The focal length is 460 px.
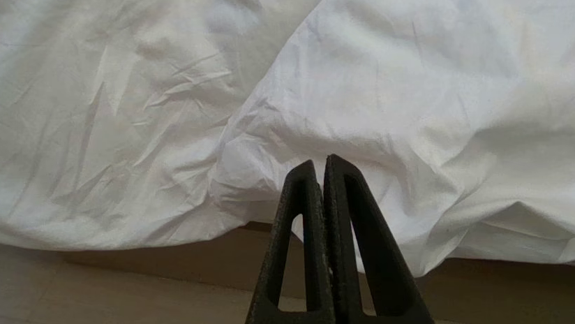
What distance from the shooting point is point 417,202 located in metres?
0.257

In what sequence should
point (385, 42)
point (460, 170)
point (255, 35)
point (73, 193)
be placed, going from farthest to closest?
point (73, 193), point (255, 35), point (385, 42), point (460, 170)

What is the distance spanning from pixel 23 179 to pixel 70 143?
0.075 metres

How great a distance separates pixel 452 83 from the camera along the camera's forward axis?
271 mm

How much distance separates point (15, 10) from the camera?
0.402 meters

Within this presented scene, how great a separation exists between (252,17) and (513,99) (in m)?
0.215

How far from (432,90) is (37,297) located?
82.8 centimetres

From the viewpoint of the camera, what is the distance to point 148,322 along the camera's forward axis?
2.552ft

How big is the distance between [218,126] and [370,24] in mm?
186

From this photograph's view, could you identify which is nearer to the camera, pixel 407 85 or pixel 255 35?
pixel 407 85

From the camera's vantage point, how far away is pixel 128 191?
466mm

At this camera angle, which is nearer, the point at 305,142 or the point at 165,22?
the point at 305,142

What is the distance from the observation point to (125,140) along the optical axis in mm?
450

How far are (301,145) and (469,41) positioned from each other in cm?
12.2

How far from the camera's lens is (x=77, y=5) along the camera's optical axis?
404 mm

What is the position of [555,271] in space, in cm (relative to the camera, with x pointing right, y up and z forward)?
(44.3, -18.2, 74.4)

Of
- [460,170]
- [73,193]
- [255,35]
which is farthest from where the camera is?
[73,193]

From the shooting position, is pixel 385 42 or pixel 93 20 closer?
pixel 385 42

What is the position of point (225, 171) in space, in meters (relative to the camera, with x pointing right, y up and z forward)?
(-0.051, -0.008, 0.383)

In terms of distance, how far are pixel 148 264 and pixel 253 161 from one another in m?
0.546

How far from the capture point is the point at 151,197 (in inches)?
18.34

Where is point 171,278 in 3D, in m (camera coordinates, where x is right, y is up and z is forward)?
(-0.215, -0.216, 0.833)

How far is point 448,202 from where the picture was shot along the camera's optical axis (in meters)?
0.247
